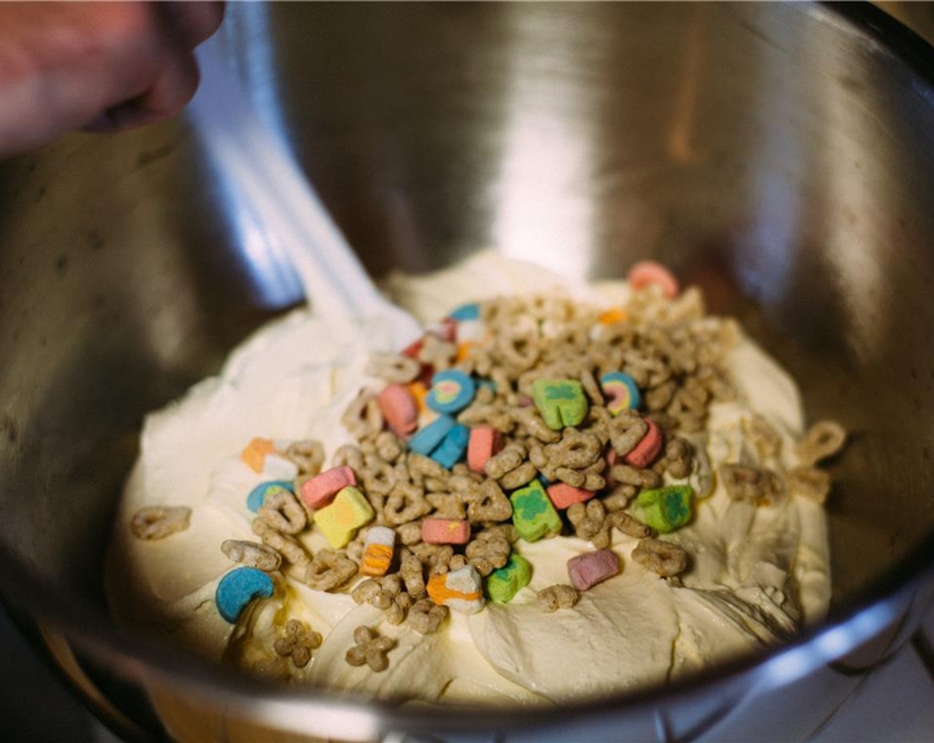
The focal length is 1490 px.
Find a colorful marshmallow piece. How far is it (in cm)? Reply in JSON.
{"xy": [534, 512], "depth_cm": 35.9}
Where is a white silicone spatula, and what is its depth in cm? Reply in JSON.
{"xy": [283, 198], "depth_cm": 41.0}
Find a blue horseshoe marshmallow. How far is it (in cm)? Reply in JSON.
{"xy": [241, 591], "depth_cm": 34.7}
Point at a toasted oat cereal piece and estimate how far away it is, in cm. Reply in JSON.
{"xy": [751, 484], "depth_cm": 38.2}
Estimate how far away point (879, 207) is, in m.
0.38
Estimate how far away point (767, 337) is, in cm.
43.3
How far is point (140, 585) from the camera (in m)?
0.38
